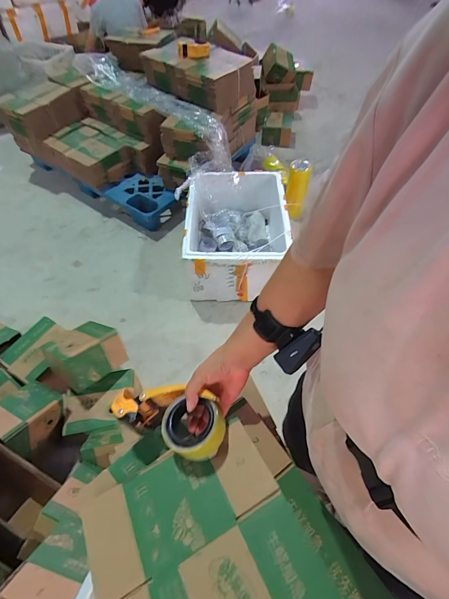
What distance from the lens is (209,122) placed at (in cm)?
191.4

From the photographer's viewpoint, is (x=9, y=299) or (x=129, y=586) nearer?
(x=129, y=586)

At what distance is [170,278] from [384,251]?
139.6 cm

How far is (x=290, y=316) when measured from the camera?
1.383ft

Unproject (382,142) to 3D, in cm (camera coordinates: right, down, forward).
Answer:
(10.1, -10.0, 20.4)

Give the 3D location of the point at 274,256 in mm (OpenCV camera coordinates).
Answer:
(213, -182, 1338)

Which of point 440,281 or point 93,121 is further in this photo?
point 93,121

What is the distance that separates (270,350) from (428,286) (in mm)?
311

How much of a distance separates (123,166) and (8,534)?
1.935m

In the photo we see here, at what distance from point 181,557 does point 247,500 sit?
105 millimetres

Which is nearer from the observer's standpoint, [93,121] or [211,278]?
[211,278]

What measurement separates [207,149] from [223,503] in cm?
176.6

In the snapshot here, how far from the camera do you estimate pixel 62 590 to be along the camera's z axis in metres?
0.562

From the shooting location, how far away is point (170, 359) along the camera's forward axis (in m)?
1.393

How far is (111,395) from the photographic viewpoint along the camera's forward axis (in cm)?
112.3

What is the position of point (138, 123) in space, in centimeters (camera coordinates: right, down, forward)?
(-55.8, -114.4, 206.1)

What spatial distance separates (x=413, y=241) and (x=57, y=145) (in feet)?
7.663

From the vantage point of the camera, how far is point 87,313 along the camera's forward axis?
1591 millimetres

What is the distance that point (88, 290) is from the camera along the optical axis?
1.633 meters

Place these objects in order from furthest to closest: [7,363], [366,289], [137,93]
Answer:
[137,93], [7,363], [366,289]

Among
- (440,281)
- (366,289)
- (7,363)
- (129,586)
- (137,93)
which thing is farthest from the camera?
(137,93)

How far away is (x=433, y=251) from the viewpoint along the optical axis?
6.80 inches

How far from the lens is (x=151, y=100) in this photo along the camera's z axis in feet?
6.734
